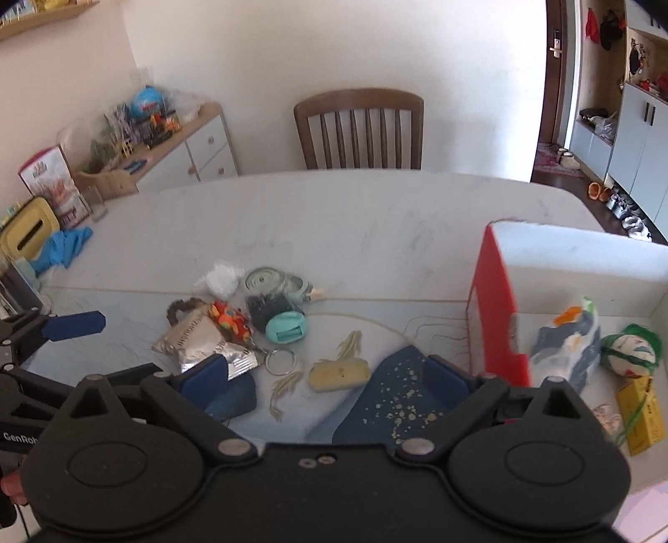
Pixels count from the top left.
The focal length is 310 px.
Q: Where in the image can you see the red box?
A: <495, 309>
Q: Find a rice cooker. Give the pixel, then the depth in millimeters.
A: I don't see the rice cooker anywhere in the frame.
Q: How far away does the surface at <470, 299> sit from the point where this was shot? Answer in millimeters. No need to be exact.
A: I'd estimate 279 millimetres.
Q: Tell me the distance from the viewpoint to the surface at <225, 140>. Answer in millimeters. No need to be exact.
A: Its depth is about 1112 millimetres.
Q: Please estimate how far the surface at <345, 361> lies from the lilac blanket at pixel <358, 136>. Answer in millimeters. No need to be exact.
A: The camera can't see the lilac blanket from here.
